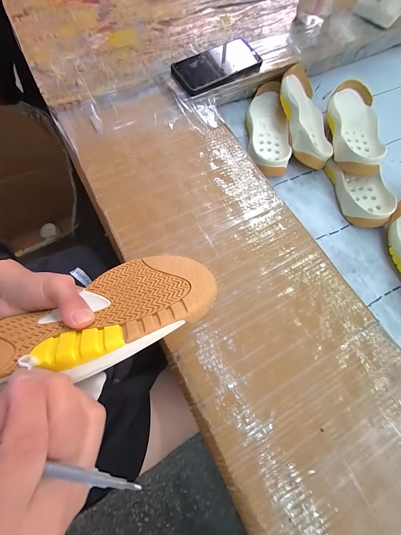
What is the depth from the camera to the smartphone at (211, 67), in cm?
43.2
